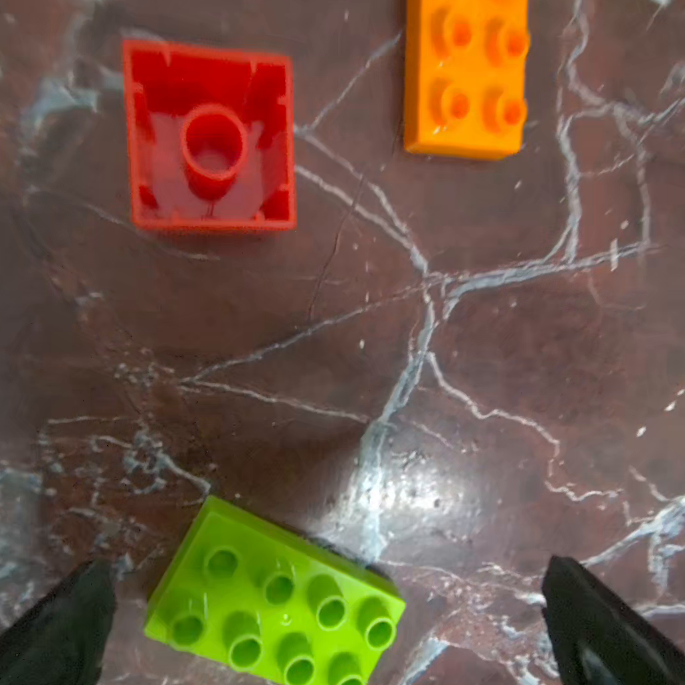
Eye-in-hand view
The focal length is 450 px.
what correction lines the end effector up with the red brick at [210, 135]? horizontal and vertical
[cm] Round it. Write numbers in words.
left two centimetres / up eight centimetres
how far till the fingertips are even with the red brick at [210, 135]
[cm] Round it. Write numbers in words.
four centimetres
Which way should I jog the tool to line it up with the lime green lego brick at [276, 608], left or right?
left
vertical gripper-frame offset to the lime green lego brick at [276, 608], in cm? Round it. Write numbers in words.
down two centimetres
